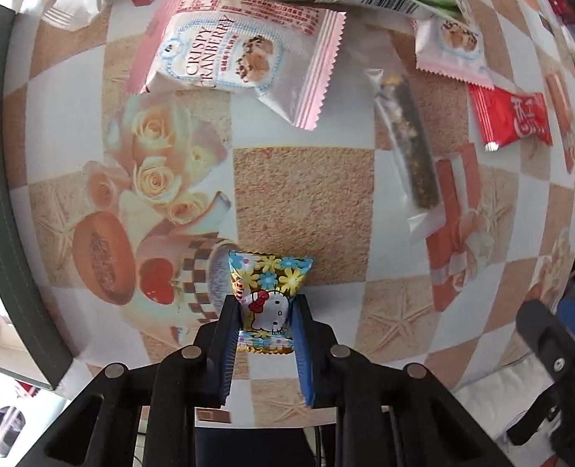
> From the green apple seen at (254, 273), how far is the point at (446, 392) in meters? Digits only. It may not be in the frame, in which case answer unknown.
unknown
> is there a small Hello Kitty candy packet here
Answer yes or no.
Yes.
